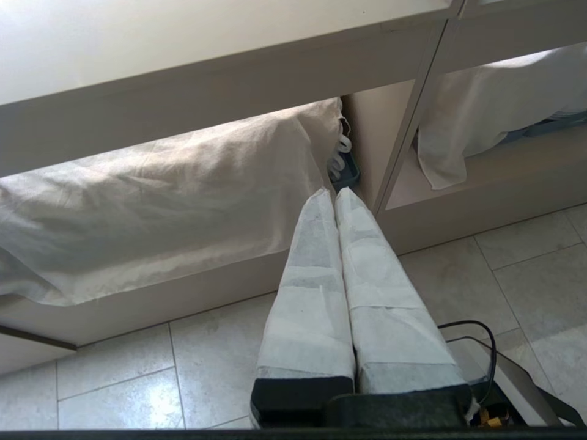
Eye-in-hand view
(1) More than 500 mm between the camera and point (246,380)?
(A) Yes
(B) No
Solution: A
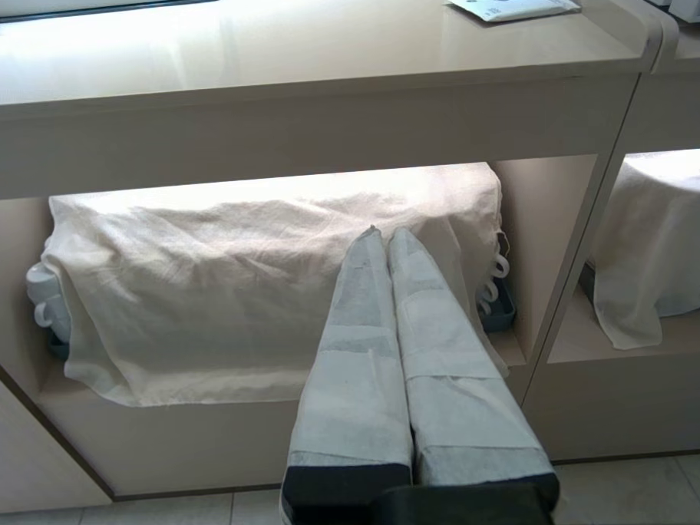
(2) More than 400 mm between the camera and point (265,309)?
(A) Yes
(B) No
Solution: A
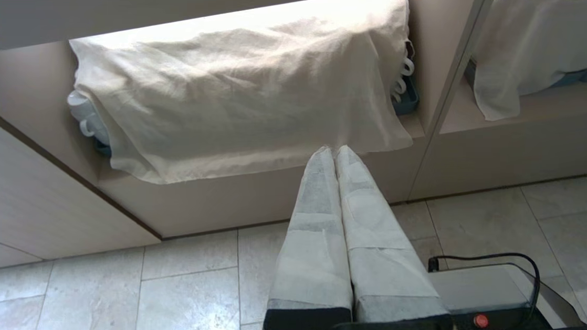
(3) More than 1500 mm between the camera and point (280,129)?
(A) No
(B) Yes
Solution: A
